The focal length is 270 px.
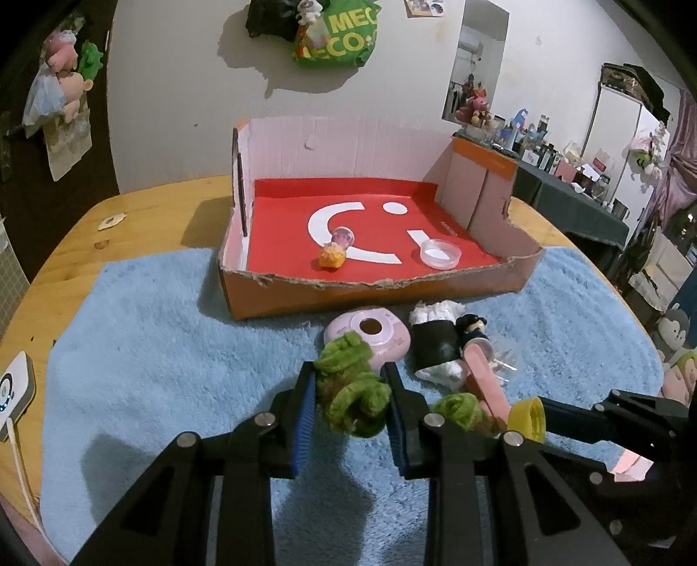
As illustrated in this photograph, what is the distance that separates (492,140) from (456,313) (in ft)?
4.390

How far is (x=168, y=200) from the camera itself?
323mm

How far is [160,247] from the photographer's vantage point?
23.7 cm

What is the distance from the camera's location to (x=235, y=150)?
0.568 ft

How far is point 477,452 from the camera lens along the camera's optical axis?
6.6 centimetres

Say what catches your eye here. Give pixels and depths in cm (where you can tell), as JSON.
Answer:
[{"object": "black-and-white doll", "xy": [440, 344], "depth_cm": 16.3}, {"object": "red floor", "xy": [375, 227], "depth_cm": 29.2}, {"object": "clear dish", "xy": [438, 254]}, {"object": "pink round case", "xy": [370, 333], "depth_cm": 15.7}, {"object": "blue towel", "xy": [144, 348], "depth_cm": 14.7}, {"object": "green fuzzy toy", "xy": [351, 394], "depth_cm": 9.7}]

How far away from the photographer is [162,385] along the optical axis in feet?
0.436

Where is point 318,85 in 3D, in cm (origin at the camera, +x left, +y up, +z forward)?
(13.9, 98.1, 90.7)

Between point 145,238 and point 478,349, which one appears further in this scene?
point 145,238

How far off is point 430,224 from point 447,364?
0.696 feet

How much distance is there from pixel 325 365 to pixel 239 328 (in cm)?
9.4

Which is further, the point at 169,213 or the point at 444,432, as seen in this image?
the point at 169,213

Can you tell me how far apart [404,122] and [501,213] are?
45.97 inches

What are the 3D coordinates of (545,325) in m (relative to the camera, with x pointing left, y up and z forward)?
(-0.195, -0.023, 0.213)

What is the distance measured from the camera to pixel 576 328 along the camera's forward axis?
21.5 cm

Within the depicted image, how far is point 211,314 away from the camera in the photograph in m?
0.177

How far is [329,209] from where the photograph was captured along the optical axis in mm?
309

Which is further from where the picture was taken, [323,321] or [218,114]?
[218,114]
